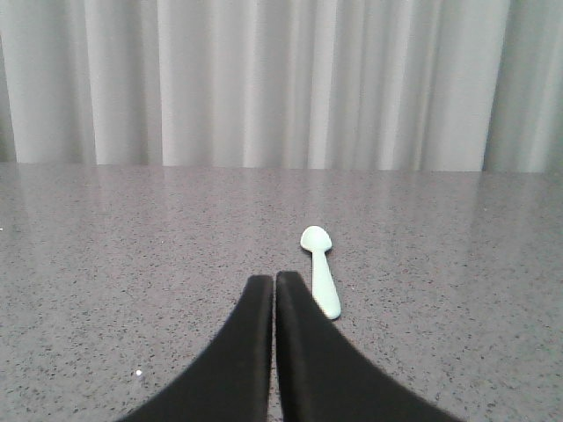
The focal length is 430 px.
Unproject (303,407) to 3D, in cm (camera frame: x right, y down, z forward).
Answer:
(0.5, 3.0, 6.3)

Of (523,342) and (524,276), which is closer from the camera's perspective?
(523,342)

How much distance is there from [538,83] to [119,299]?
756 millimetres

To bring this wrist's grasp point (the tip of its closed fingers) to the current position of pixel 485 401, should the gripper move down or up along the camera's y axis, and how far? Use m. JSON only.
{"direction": "down", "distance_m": 0.096}

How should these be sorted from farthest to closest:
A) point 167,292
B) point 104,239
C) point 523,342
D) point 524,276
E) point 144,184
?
point 144,184
point 104,239
point 524,276
point 167,292
point 523,342

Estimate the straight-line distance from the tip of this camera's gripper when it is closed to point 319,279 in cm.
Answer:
27.2

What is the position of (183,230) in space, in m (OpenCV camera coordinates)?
(-0.100, 0.043, 0.502)

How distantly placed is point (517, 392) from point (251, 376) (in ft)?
0.895

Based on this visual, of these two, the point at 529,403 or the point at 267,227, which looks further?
the point at 267,227

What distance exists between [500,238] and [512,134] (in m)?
0.384

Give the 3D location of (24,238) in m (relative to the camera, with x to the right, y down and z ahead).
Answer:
(-0.264, 0.048, 0.473)

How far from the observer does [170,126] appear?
755 millimetres

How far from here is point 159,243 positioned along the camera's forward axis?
0.467 m

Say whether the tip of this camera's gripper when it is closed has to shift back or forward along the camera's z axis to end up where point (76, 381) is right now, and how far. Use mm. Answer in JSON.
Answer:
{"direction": "forward", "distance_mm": 154}

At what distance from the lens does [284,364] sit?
8.6 cm

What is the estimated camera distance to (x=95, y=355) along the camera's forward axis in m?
0.297

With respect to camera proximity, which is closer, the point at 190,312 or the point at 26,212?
the point at 190,312

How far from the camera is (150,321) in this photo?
0.336m

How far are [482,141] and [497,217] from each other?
0.246 m

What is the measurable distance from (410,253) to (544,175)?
1.521 ft

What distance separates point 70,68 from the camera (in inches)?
30.72

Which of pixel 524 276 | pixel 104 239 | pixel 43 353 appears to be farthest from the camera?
pixel 104 239

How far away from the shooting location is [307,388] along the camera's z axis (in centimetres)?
6.7

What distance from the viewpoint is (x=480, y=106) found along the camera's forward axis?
752mm

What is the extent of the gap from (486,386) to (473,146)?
22.91 inches

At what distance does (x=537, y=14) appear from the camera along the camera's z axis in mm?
730

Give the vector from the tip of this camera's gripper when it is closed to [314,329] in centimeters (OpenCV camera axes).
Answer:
(0.9, -0.3, -3.4)
